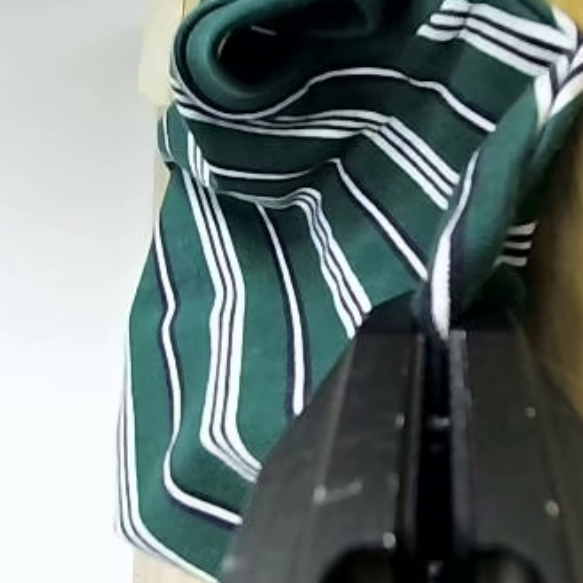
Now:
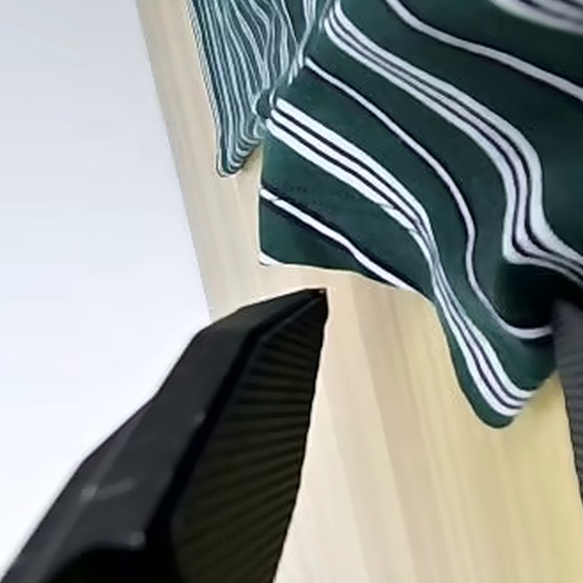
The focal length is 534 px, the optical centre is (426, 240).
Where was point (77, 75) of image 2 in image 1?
[53, 332]
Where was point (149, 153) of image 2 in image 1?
[103, 418]
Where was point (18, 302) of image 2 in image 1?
out of view
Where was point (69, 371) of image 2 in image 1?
out of view
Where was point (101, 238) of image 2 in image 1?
[22, 517]
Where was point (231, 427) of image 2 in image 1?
on the gripper
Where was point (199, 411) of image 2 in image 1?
on the gripper
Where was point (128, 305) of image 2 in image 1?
out of view
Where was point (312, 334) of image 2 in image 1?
on the gripper
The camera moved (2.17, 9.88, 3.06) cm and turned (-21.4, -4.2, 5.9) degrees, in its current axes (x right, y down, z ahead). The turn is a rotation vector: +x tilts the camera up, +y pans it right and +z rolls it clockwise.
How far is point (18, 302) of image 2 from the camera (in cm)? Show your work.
Same point in image 1: out of view, so can't triangulate
Depth ≈ 57.1 cm
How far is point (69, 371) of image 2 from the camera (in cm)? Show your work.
Same point in image 1: out of view, so can't triangulate
Depth ≈ 58.3 cm
